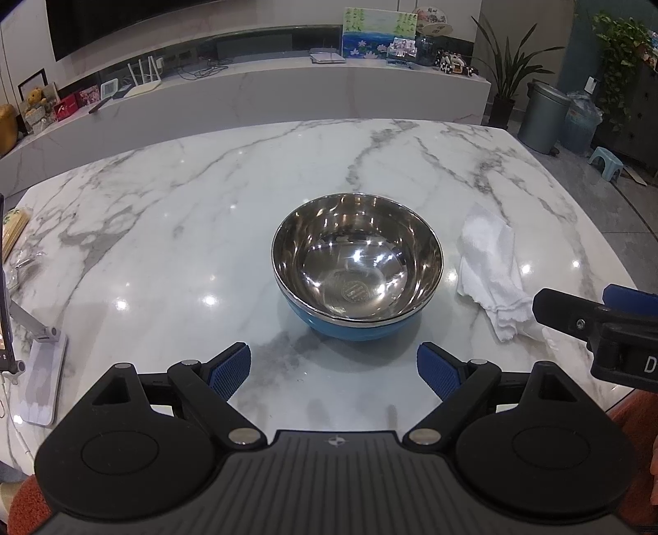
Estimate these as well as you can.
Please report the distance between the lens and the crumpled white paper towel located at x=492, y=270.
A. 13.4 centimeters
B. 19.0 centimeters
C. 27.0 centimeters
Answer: C
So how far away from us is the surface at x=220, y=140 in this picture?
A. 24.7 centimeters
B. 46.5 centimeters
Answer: B
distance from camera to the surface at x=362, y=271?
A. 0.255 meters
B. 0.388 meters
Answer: A
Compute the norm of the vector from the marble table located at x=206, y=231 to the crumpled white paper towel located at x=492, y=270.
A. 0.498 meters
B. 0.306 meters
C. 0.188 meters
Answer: B
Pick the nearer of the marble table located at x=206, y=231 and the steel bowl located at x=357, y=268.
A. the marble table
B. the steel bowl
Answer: B
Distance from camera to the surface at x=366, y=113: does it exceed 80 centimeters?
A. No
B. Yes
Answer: B
